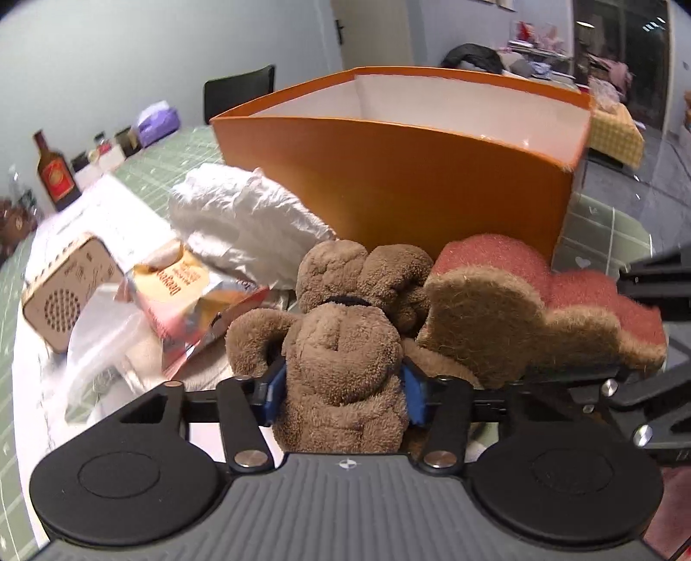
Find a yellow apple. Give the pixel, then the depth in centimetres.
can't see any yellow apple
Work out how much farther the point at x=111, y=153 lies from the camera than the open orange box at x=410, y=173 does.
roughly 59.5cm
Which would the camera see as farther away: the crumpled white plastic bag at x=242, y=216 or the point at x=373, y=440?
the crumpled white plastic bag at x=242, y=216
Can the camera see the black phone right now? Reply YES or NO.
NO
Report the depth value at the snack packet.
roughly 18.7cm
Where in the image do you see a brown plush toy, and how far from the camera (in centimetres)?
x=346, y=345, 12.5cm
